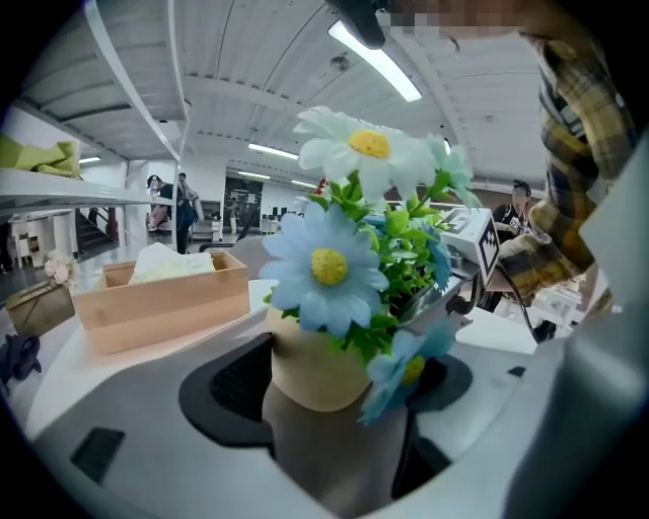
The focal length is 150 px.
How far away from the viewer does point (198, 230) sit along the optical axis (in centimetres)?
390.1

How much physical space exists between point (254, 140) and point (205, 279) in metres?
4.642

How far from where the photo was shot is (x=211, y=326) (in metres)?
0.175

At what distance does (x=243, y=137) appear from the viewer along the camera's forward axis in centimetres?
296.2

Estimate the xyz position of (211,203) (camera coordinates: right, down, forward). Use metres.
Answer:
(-3.630, -1.746, 4.004)

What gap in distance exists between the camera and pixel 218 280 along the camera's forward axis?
0.177 metres

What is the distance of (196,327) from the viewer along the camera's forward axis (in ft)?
0.519

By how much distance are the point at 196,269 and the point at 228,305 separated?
0.070 meters

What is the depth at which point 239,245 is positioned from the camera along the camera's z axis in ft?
2.530

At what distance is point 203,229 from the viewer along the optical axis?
13.083 ft

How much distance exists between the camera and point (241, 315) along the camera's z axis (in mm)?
209

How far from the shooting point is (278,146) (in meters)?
3.557

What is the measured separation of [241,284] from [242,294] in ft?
0.054

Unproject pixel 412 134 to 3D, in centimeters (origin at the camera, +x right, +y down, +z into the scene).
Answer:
(168.0, -245.6, 229.4)

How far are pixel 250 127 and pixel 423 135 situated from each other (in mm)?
3621

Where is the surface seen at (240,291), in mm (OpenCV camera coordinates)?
(-125, 48, 203)
